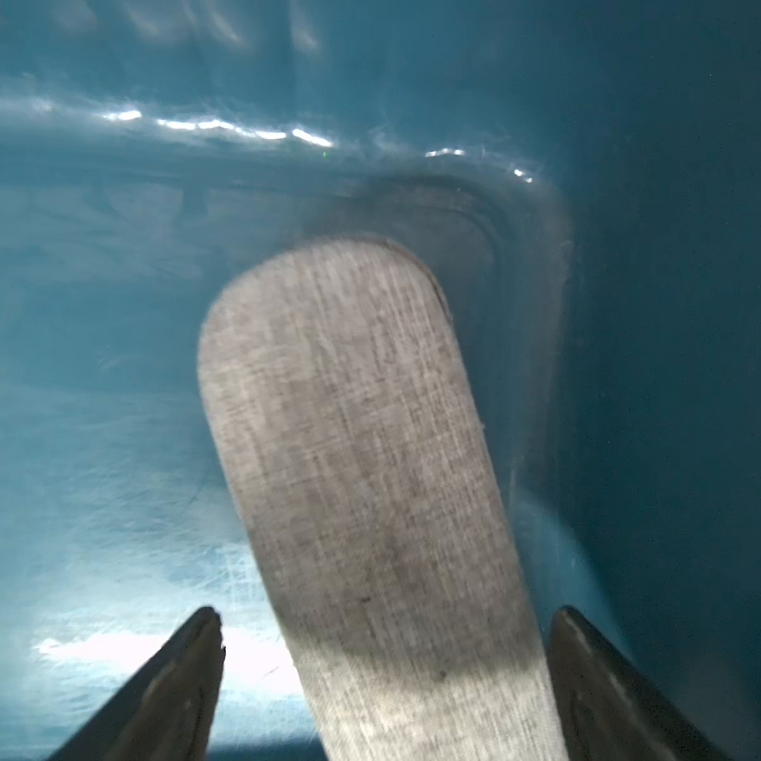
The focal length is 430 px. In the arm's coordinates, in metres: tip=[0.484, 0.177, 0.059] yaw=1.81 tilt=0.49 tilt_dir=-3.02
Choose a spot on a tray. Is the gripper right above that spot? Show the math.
Tray: pixel (730, 330)
Spot straight below the gripper: (403, 625)
Offset right in the image ≈ 0.055 m
Offset up in the image ≈ 0.059 m
Image right, in the arm's axes = (cos(yaw), sin(yaw)) = (cos(1.81), sin(1.81)) = (-0.237, 0.972)
Image up, in the arm's axes = (-sin(yaw), cos(yaw)) = (-0.972, -0.237)
Move = offset right × image right + offset up × image up = 0.055 × (-0.237, 0.972) + 0.059 × (-0.972, -0.237) = (-0.070, 0.039) m
Goal = tip + move = (0.484, 0.177) + (-0.070, 0.039) = (0.414, 0.216) m
Distance to move = √((-0.070)² + 0.039²) = 0.080 m
Lined up (within 0.02 m)? 0.080 ≥ 0.02, so no
